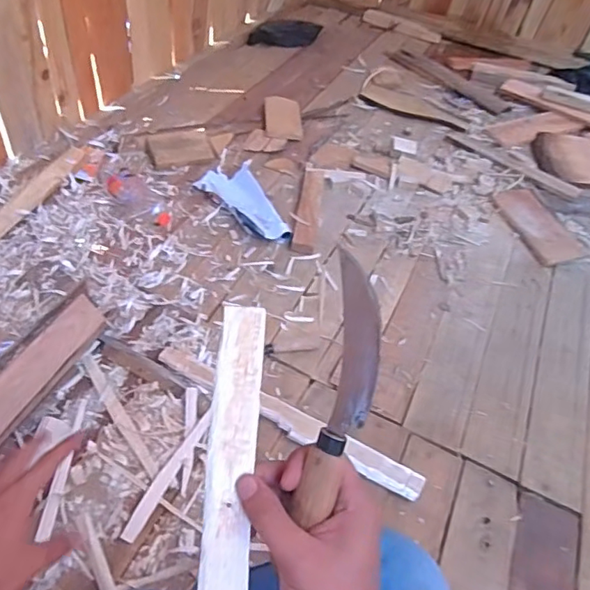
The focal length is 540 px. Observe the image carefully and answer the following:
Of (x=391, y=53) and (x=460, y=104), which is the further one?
(x=391, y=53)

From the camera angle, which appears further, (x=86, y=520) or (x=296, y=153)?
(x=296, y=153)

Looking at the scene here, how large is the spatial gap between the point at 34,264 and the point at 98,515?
1.628ft

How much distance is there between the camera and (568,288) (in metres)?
1.225

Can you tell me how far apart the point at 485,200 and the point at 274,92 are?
25.95 inches

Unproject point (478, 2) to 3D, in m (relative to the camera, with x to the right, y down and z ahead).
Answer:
(0.654, -1.067, 2.028)

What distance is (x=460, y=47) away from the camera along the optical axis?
2.032 meters

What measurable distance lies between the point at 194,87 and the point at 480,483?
124.7cm

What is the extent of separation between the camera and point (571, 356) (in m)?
1.105

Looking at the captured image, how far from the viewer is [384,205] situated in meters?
1.308

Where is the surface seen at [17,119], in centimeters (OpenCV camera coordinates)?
(-59.9, -37.9, 108.1)

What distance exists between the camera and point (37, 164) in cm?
111.3

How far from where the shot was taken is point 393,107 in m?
1.655

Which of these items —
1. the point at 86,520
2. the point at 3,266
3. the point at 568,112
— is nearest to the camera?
the point at 86,520

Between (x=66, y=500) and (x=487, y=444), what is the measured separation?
25.76 inches

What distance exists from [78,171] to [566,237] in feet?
3.688

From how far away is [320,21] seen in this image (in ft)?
6.871

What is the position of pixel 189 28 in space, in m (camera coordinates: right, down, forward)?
(-0.321, -0.802, 1.563)

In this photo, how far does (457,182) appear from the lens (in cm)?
140.0

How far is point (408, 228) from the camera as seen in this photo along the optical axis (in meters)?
1.256

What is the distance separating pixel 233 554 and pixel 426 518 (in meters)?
0.559

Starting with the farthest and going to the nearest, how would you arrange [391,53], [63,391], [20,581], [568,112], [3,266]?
[391,53] → [568,112] → [3,266] → [63,391] → [20,581]
